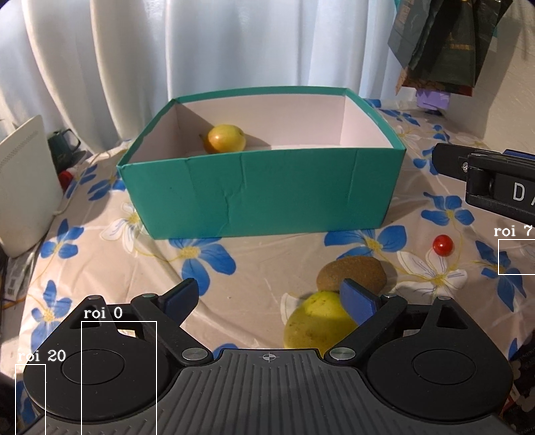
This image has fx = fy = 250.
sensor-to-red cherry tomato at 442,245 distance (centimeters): 24.2
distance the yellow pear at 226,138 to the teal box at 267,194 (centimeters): 16.2
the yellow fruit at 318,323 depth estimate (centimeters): 15.8
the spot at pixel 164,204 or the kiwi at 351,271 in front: kiwi at 351,271
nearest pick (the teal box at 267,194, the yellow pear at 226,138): teal box
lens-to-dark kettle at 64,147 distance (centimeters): 42.5
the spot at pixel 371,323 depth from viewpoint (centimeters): 7.2
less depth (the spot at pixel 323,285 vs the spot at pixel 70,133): spot at pixel 323,285
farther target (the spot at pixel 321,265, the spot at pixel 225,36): spot at pixel 225,36
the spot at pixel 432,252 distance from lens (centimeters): 25.2
